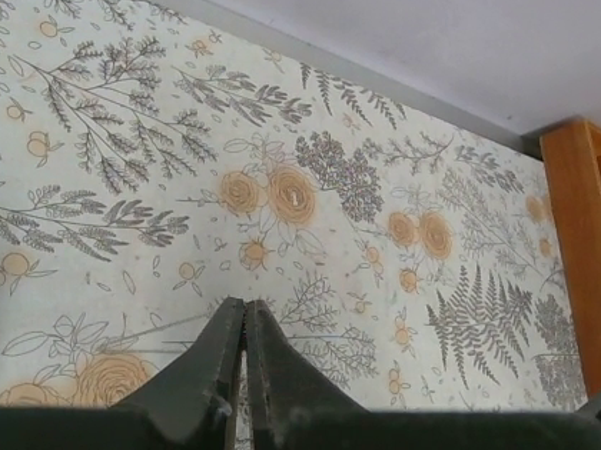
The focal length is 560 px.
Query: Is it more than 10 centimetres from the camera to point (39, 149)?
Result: Yes.
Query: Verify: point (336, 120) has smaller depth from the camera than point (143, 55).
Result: No.
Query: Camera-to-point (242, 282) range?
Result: About 32.0 centimetres.
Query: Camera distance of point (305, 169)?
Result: About 38.1 centimetres.
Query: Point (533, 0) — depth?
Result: About 42.4 centimetres.
